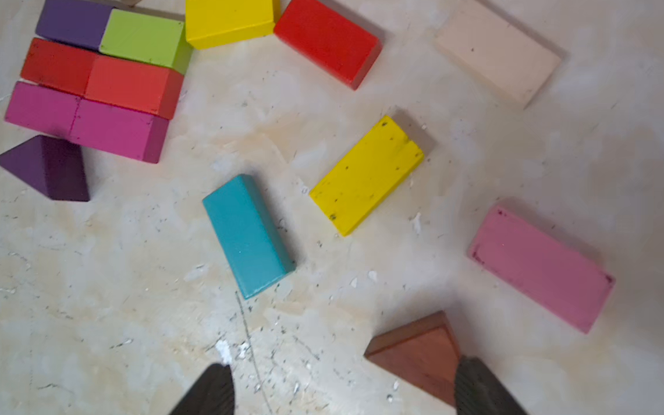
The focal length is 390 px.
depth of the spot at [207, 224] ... 0.252 meters
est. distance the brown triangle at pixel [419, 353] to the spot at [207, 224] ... 0.145 meters
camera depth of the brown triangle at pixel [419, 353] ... 0.190 meters
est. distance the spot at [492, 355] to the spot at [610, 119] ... 0.132 meters
